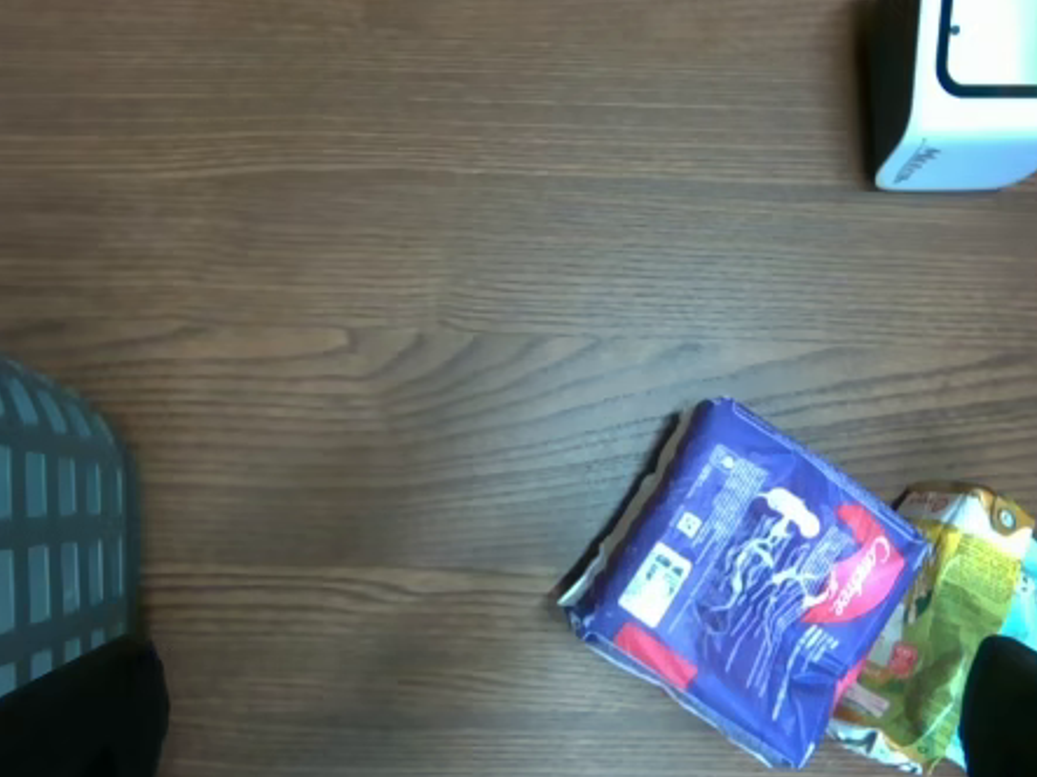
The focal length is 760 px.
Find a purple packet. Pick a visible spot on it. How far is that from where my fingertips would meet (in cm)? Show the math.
Where the fingertips would meet: at (545, 679), depth ≈ 9.5 cm
Purple packet: at (738, 590), depth ≈ 34.0 cm
Forward = object depth - fingertip depth = 34.0 - 9.5 = 24.5 cm
Right of the fingertips ≈ 8.4 cm
Down from the fingertips ≈ 4.7 cm
Straight-line distance = sqrt(forward^2 + right^2 + down^2) = sqrt(24.5^2 + 8.4^2 + 4.7^2) = 26.3 cm
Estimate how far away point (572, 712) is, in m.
0.387
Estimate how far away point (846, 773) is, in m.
0.392
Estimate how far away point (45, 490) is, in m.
0.278
